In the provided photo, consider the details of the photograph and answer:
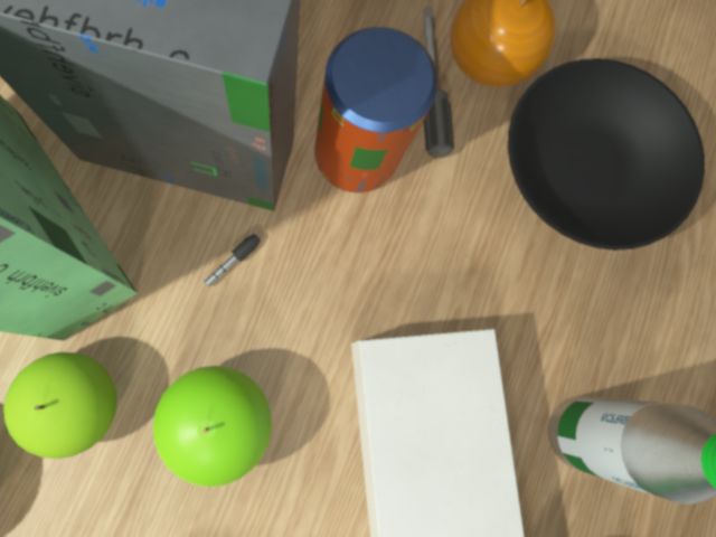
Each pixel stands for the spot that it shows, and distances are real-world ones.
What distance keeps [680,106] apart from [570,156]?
0.273 ft

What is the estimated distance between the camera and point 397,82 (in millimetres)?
334

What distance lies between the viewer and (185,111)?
0.291m

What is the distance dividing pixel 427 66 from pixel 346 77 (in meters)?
0.048

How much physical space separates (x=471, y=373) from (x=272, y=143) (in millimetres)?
197

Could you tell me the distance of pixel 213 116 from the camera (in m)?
0.289

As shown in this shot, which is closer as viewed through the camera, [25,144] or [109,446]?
[25,144]

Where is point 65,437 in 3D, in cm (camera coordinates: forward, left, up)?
(33.8, 17.7, -10.3)

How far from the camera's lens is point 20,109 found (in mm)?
425

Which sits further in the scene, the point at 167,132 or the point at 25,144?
the point at 25,144

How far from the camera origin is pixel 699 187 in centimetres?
44.4

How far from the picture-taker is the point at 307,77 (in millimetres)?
459

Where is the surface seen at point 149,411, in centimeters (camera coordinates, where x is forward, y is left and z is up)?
(39.9, 14.8, -10.1)

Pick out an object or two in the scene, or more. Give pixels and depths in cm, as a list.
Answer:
- bottle (662, 450): 31.7 cm
- screwdriver (441, 107): 44.7 cm
- plug (237, 256): 41.6 cm

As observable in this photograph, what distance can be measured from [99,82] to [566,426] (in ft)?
1.184

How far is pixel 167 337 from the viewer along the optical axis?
41.0 cm

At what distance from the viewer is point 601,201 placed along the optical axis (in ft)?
1.533

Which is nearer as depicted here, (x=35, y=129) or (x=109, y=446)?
(x=109, y=446)
